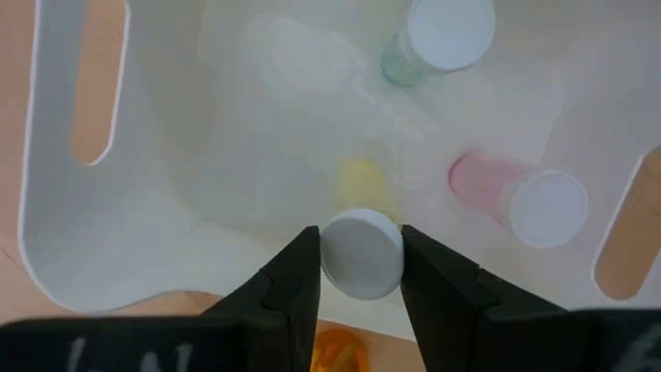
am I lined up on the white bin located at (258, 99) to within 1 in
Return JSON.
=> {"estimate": false}
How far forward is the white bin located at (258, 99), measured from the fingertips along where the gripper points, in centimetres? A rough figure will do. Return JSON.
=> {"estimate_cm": 7}
